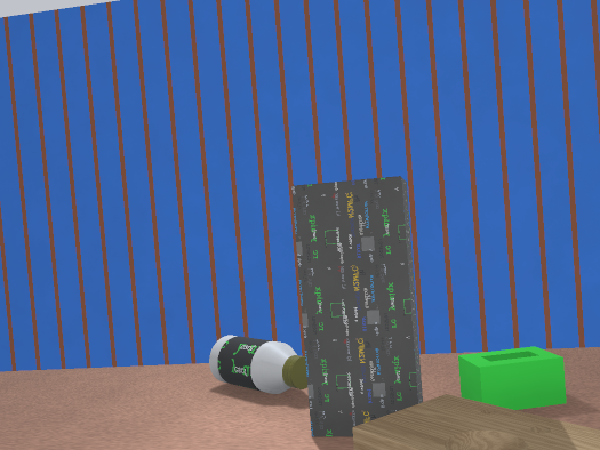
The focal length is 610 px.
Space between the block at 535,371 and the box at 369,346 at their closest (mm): 33
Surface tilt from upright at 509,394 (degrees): 0
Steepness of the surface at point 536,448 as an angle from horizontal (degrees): 0
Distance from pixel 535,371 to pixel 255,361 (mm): 251
